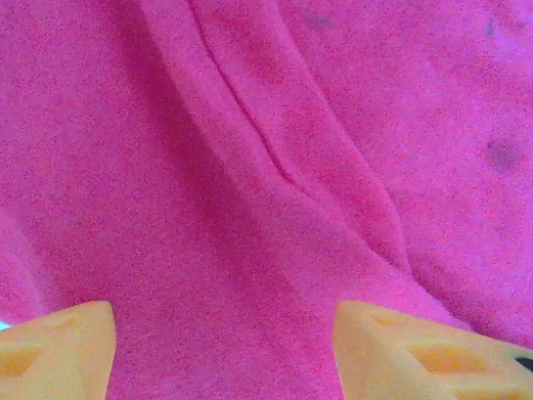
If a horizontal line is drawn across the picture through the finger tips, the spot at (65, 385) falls below it.
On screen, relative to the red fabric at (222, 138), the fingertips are lower.
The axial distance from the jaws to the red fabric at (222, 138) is 3.6 centimeters.
